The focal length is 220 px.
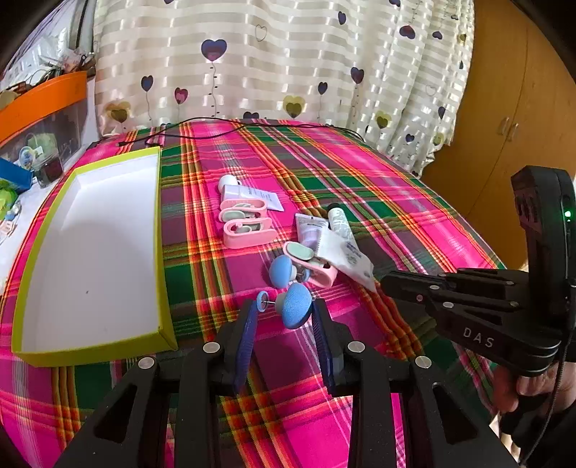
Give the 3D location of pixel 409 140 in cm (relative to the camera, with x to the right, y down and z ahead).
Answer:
(55.1, -48.1, 80.1)

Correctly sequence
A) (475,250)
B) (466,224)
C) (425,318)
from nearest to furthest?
(425,318) < (475,250) < (466,224)

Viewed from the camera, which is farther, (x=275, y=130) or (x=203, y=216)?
(x=275, y=130)

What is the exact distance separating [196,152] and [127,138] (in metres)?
0.251

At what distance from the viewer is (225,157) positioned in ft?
1.081

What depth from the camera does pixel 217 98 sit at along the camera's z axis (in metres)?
0.471

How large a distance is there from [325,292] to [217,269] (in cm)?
9.2

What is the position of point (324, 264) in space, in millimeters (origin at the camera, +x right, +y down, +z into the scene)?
(31, 14, 179)

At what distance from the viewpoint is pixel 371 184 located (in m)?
0.348

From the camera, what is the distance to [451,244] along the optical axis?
0.271 m

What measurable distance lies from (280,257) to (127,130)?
56.9 centimetres

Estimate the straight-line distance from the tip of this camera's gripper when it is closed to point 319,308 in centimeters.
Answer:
2.8

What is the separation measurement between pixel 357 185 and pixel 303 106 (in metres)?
0.428

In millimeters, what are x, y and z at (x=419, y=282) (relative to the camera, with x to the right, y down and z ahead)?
(97, 26, 140)

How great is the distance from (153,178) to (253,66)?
429 millimetres

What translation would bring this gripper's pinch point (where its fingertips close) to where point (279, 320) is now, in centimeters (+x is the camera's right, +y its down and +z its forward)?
(-0.5, 1.8, 2.5)

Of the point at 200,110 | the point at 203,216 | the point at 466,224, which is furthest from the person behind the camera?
the point at 200,110

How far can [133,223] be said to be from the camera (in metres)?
0.192

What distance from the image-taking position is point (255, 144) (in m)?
0.394

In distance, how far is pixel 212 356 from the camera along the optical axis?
0.072 metres

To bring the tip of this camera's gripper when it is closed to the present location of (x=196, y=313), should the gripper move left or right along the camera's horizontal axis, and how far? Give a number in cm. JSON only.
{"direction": "left", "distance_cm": 6.6}

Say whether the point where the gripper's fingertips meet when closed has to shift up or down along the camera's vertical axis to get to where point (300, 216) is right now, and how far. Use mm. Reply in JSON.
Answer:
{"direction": "up", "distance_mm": 68}

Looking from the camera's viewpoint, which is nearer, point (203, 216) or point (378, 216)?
point (203, 216)

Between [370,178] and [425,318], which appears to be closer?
[425,318]

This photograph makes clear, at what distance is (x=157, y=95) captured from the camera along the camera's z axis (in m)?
0.402

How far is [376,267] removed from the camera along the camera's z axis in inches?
8.27

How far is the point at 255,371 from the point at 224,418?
0.038 m
